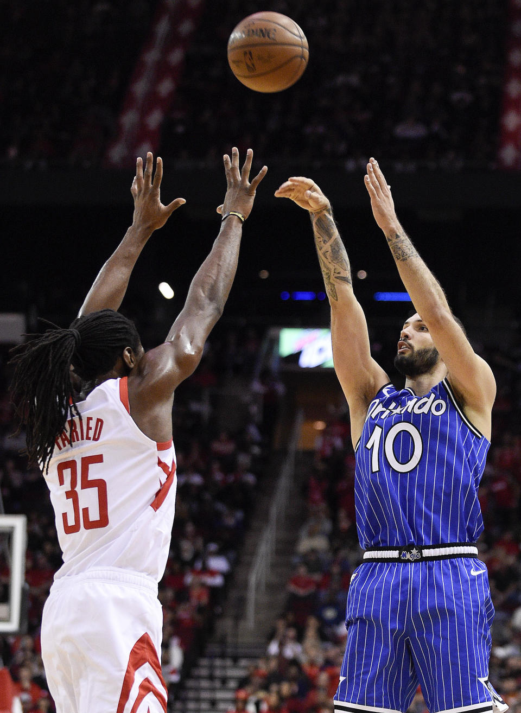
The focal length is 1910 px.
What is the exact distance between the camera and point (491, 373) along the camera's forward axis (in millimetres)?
7863

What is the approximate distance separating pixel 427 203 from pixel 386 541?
2435cm

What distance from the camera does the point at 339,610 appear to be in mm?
25672

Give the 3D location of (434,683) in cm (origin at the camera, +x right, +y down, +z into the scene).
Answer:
(64, 120, 700)

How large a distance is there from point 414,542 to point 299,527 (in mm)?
26809

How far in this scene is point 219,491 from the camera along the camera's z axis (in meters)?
32.9

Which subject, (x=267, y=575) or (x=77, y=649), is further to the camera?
(x=267, y=575)

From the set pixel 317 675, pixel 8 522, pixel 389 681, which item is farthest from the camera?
pixel 317 675

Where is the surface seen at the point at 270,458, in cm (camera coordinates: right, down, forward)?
(20, 204, 3834)

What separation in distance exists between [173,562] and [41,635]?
22653mm

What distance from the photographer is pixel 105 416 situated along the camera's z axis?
641 centimetres

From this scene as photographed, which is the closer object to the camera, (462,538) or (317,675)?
(462,538)

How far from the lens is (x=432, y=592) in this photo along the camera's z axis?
282 inches

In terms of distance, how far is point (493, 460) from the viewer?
3167 cm

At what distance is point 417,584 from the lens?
7227 mm

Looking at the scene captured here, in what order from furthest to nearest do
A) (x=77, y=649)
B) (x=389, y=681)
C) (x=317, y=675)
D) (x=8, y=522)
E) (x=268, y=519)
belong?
(x=268, y=519), (x=317, y=675), (x=8, y=522), (x=389, y=681), (x=77, y=649)

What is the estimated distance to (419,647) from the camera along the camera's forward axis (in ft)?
23.3

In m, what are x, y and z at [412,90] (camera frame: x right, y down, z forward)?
(2.78, -4.87, 34.94)

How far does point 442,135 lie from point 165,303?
8.80 metres

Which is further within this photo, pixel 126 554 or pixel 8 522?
pixel 8 522

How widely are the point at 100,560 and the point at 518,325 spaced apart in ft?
107

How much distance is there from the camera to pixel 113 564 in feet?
20.4

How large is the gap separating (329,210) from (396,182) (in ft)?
73.5
